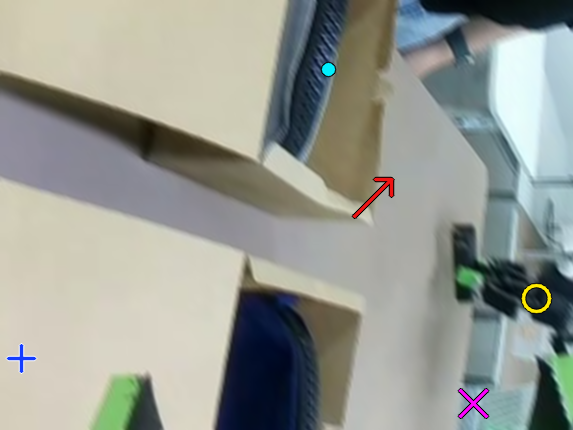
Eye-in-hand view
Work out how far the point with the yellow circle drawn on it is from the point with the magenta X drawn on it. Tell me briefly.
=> Just about 1237 millimeters.
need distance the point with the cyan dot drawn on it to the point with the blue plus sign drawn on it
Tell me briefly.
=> Looks like 282 millimeters.
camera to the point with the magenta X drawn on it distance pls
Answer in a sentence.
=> That's 2029 millimeters.
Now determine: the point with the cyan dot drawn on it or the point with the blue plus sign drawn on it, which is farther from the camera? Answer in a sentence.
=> Farther: the point with the cyan dot drawn on it
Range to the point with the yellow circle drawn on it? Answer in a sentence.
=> That's 912 millimeters.
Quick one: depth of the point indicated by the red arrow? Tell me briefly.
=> About 800 millimeters from the camera.
